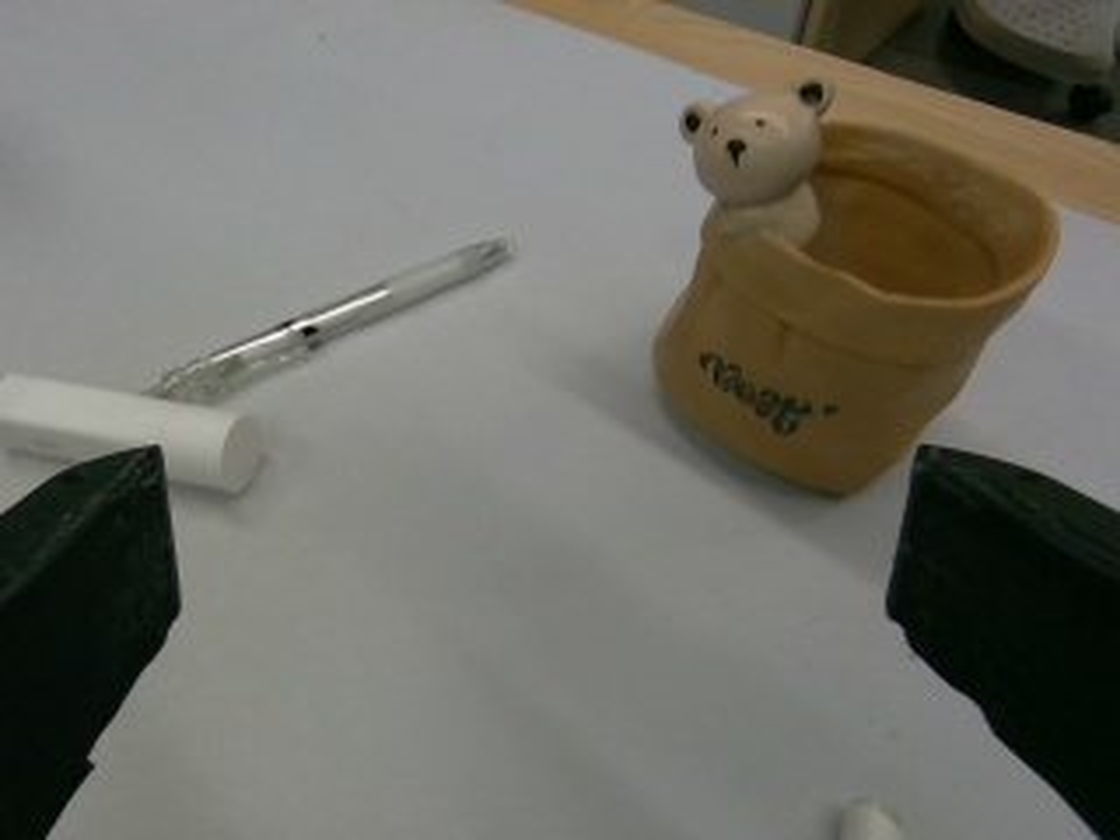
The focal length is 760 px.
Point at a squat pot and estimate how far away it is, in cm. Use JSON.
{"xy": [848, 323], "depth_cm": 17.5}
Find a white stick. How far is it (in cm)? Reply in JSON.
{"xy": [120, 432], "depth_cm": 22.8}
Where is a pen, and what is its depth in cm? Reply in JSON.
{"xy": [334, 320], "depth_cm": 27.2}
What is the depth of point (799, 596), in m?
0.20
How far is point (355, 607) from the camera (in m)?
0.21
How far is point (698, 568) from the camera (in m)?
0.21
